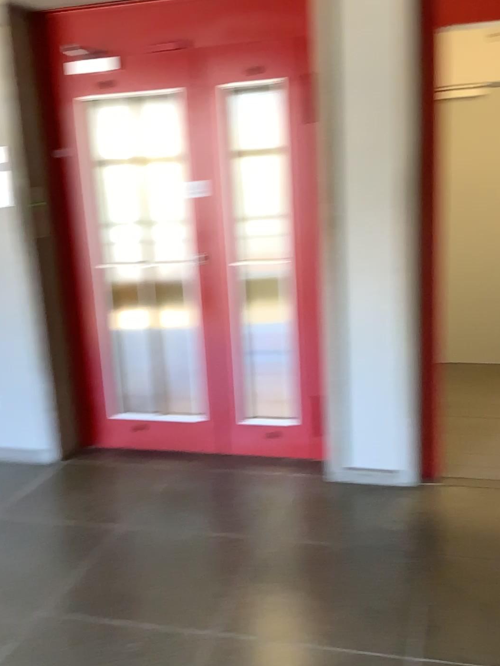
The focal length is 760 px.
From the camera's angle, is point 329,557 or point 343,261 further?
point 343,261

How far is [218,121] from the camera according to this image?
12.6 ft

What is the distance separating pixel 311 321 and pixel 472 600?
1.67 meters

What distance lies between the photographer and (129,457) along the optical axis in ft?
14.2

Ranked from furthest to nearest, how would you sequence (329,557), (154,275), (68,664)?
1. (154,275)
2. (329,557)
3. (68,664)

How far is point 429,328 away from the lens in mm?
3537

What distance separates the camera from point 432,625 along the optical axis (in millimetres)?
2542

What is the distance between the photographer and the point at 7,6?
3.76 meters

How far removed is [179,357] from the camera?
420 centimetres

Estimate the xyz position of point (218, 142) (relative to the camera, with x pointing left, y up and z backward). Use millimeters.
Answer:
(159, 958, -3854)

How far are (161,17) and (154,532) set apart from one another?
8.19ft

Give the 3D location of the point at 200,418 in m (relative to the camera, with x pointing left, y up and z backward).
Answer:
(0.28, -0.48, -4.25)

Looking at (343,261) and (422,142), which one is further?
(343,261)

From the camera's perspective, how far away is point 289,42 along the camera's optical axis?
3654mm

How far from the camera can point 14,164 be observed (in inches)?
155

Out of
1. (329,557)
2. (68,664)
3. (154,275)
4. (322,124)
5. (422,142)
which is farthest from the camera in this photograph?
(154,275)

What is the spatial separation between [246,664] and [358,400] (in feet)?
5.23

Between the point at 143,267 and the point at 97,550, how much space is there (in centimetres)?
159

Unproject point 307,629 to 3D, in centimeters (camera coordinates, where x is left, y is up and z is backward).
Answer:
(-20, -100, -257)

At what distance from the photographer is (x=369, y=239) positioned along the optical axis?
3.52 meters

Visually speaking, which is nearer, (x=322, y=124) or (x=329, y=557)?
(x=329, y=557)

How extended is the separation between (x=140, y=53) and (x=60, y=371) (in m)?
1.76

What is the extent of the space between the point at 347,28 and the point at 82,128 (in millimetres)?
1511
